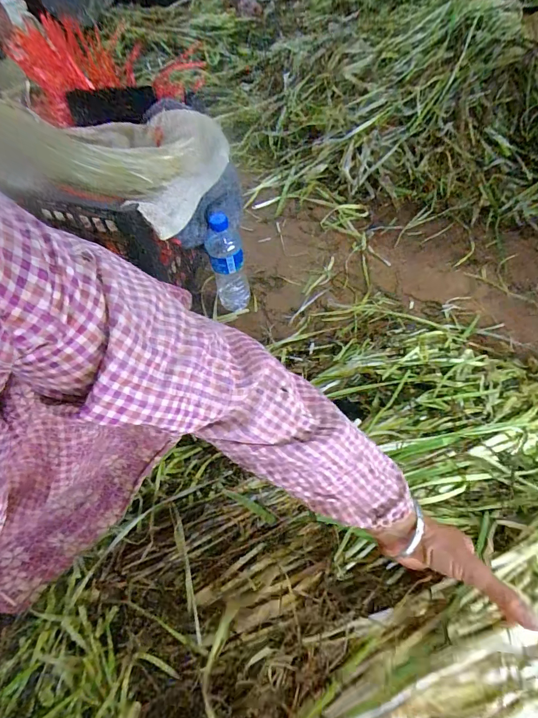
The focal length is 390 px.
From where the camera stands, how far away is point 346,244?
87.4 cm

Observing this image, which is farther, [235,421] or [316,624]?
[316,624]

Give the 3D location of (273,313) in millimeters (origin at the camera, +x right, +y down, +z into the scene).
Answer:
(9, -92, 789)

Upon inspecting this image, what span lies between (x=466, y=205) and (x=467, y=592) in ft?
2.737

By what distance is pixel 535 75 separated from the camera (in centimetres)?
90.9

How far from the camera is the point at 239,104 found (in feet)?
3.705

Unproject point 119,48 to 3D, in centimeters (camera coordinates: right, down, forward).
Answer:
(-51.3, -106.5, 134.2)

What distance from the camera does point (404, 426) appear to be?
518 mm

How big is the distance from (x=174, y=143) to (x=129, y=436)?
0.502 m

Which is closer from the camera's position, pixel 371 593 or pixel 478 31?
pixel 371 593

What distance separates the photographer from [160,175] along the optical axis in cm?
62.7

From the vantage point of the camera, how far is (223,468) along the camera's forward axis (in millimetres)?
548

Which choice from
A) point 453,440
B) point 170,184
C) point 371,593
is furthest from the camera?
point 170,184

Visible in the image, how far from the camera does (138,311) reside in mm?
236

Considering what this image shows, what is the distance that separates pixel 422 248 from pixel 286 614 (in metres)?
0.761

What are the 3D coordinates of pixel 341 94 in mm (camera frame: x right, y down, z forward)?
(178, -651, 963)

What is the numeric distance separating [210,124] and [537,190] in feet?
2.504

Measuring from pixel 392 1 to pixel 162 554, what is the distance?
79.57 inches

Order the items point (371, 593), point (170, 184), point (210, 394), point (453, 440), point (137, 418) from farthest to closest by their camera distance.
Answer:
point (170, 184), point (453, 440), point (371, 593), point (210, 394), point (137, 418)

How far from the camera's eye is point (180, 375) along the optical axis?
10.20 inches

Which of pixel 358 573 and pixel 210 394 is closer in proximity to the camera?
pixel 210 394

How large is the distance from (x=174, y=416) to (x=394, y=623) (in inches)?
12.17

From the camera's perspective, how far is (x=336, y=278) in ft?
2.727
